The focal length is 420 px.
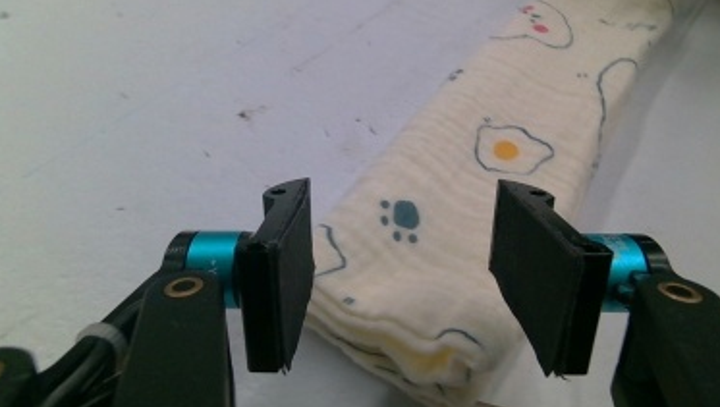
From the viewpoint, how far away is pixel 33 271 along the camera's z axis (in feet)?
0.46

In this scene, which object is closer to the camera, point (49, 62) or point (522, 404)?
point (522, 404)

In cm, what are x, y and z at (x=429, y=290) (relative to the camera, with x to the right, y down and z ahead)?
(2.2, 2.8, 13.5)

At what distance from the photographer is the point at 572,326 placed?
7.2cm

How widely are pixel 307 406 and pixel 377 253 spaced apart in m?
0.05

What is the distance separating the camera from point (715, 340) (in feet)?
0.18

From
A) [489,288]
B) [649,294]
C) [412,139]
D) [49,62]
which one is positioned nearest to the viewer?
[649,294]

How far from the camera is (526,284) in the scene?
0.284ft

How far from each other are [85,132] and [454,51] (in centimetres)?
18.8

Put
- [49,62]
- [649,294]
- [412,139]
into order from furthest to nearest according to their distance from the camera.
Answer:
1. [49,62]
2. [412,139]
3. [649,294]

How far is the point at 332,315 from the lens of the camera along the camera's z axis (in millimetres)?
130

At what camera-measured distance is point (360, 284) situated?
133 mm

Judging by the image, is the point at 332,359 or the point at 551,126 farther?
the point at 551,126

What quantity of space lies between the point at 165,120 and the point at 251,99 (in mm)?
40

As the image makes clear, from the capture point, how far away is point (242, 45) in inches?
8.82

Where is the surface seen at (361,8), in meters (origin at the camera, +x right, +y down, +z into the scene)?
(0.001, -0.120, 0.255)

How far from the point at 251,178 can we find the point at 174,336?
11.8 cm

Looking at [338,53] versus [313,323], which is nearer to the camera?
[313,323]

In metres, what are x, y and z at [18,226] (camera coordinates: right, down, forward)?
(-0.122, 0.008, 0.150)

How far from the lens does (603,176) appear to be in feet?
0.61

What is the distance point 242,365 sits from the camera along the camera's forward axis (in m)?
0.13

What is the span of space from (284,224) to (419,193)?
8.3cm
